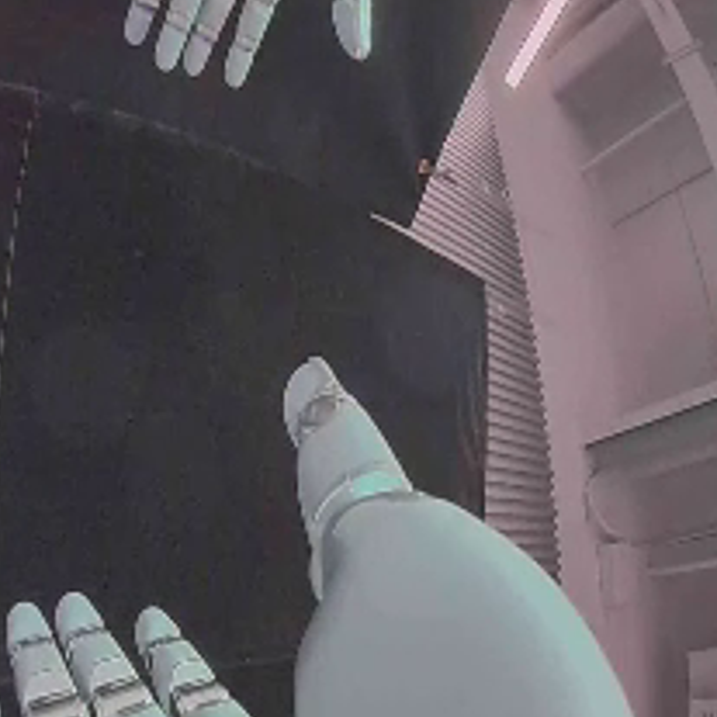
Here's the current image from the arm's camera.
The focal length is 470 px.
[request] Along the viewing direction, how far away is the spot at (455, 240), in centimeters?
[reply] 141.9
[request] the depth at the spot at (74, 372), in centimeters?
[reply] 67.7
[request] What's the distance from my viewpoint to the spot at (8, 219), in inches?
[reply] 25.6
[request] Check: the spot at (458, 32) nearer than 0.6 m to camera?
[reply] no
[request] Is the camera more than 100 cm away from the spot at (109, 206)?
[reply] no
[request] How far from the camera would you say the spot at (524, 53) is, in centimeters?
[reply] 207.6
